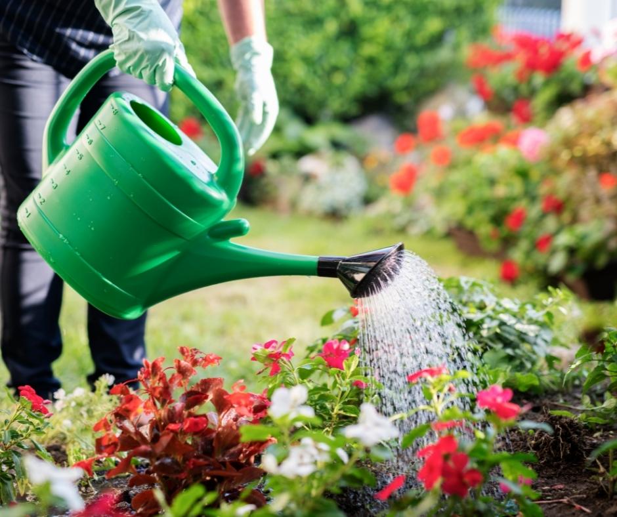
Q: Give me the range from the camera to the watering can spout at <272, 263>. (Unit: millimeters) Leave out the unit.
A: 1574
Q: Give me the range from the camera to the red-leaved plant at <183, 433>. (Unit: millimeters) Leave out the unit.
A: 1474
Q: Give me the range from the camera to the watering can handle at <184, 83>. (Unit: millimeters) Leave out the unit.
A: 1559
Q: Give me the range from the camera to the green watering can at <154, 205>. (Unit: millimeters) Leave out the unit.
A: 1518
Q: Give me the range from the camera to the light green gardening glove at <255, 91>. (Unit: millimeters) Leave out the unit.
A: 1911
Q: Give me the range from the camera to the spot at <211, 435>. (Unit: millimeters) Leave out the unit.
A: 1476
